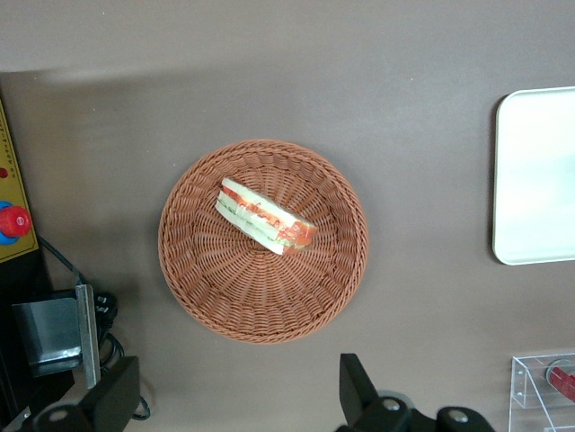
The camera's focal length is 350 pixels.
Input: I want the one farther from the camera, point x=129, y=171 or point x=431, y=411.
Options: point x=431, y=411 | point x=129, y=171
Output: point x=431, y=411
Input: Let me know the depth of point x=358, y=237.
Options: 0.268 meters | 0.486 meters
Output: 0.486 meters
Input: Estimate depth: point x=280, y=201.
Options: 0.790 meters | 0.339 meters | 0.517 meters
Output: 0.517 meters
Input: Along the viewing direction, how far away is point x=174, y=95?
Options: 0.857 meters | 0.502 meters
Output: 0.502 meters
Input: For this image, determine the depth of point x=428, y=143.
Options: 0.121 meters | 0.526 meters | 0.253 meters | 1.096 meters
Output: 0.526 meters
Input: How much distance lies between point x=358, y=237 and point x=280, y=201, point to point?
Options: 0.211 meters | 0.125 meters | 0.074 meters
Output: 0.125 meters
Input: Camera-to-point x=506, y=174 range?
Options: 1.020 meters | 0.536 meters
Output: 0.536 meters
